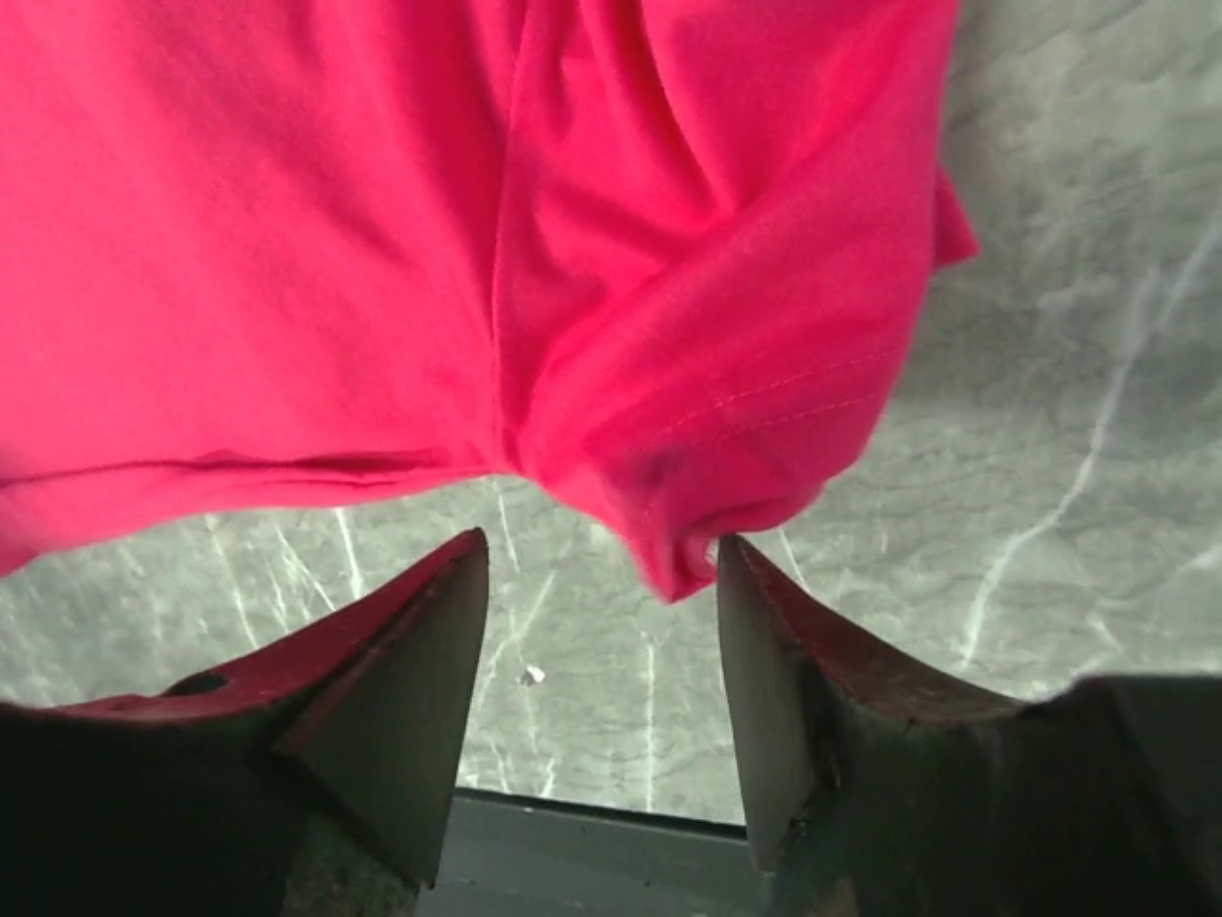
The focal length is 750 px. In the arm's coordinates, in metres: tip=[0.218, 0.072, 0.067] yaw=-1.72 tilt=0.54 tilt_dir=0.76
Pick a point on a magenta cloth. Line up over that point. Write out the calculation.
Magenta cloth: pixel (337, 253)
Spot straight below the gripper: (658, 475)
Gap right in the image ≈ -0.109 m
Gap up in the image ≈ 0.032 m
Image right, in the arm's axes = (cos(yaw), sin(yaw)) = (cos(-1.72), sin(-1.72)) = (-0.149, -0.989)
Image up, in the arm's axes = (-sin(yaw), cos(yaw)) = (0.989, -0.149)
Move = gap right × image right + gap up × image up = -0.109 × (-0.149, -0.989) + 0.032 × (0.989, -0.149) = (0.048, 0.103) m
Target = tip + move = (0.218, 0.072) + (0.048, 0.103) = (0.266, 0.175) m
Length of the move = √(0.048² + 0.103²) = 0.114 m
Lined up before the move (within 0.02 m)? 0.114 ≥ 0.02, so no
